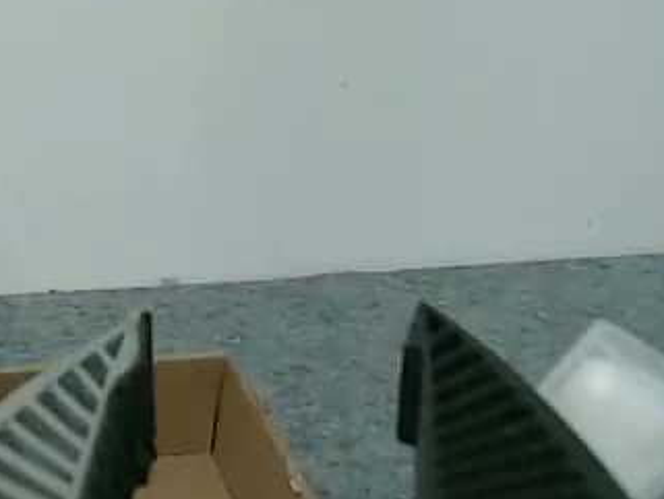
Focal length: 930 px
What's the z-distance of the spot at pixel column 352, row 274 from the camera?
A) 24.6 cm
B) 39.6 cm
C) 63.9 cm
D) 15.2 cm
C
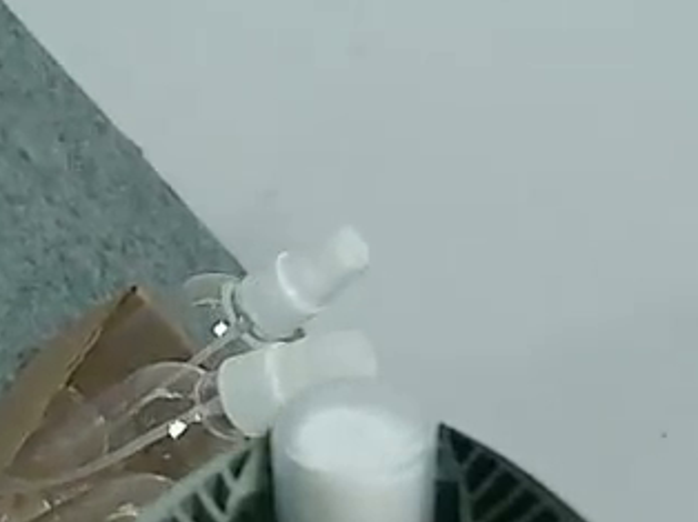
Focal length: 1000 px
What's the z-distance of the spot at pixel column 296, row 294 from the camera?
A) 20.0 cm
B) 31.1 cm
B
